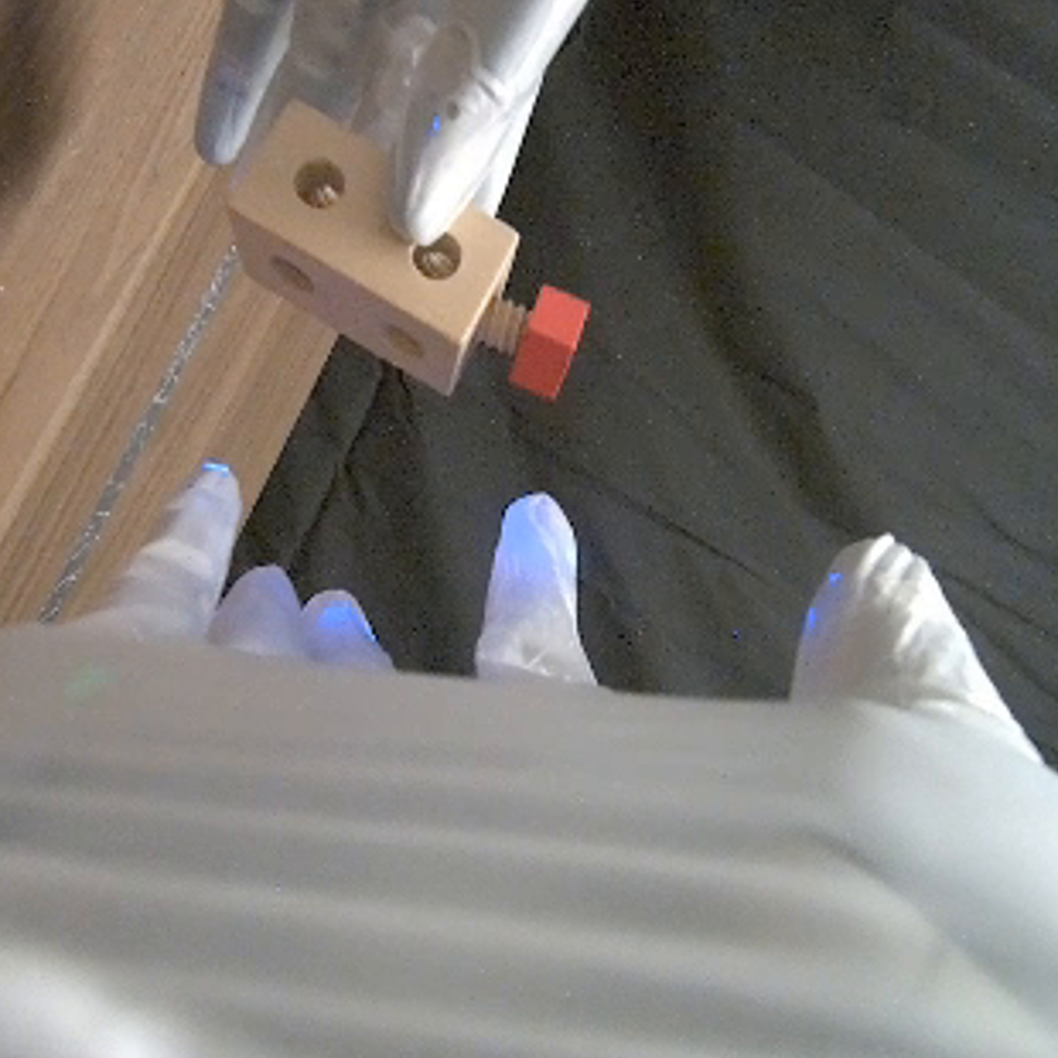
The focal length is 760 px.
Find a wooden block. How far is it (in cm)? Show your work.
Pixel: (329, 257)
Opposite edges: (244, 171), (483, 315)
Apparent span = sqrt((483 - 244)^2 + (315 - 171)^2) = 279 px
True span ≈ 6.4 cm
Distance = focal length * true span / apparent span = 760 * 6.4 / 279 = 17.4 cm
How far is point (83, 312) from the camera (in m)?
0.32
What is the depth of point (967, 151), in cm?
82.2
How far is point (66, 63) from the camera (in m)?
0.26
